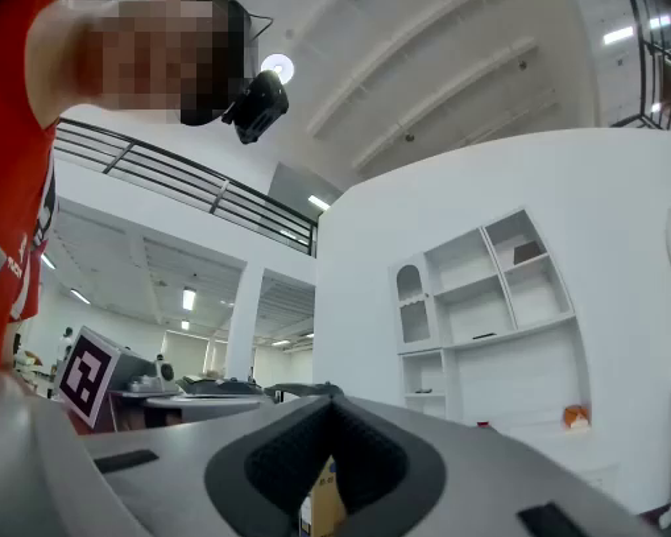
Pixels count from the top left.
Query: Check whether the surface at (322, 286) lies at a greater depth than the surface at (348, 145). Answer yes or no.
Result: No.
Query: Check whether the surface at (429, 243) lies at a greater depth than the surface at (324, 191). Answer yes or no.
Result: No.
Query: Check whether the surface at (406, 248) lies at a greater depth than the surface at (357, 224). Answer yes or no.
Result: No.
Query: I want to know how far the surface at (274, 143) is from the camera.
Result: 307 cm.
